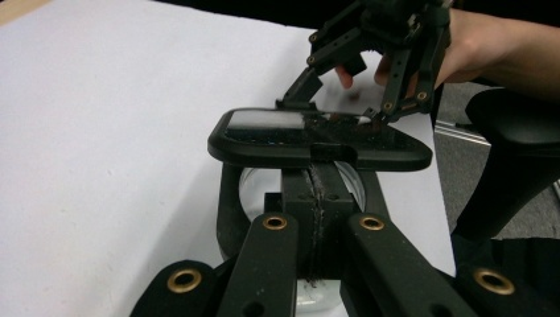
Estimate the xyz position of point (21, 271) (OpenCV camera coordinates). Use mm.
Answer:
(-155, 68, 172)

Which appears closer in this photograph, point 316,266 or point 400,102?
point 316,266

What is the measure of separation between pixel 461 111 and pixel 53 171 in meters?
1.620

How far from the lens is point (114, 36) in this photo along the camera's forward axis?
34.4cm

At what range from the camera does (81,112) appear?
259mm

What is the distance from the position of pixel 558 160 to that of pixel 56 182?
1.623 feet

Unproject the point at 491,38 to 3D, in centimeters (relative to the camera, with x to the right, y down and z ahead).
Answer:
(16.6, -9.3, 22.0)

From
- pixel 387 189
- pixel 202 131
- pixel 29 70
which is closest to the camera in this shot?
pixel 387 189

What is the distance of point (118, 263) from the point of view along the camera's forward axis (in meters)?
0.179

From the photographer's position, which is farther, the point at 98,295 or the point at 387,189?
the point at 387,189

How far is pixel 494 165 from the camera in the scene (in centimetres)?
37.0

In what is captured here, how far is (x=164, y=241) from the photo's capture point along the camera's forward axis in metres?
0.191

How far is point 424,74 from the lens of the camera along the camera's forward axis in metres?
0.190

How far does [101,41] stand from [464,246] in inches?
18.88

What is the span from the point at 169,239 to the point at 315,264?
0.462 ft

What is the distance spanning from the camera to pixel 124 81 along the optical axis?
0.959 feet

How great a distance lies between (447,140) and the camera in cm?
126.2
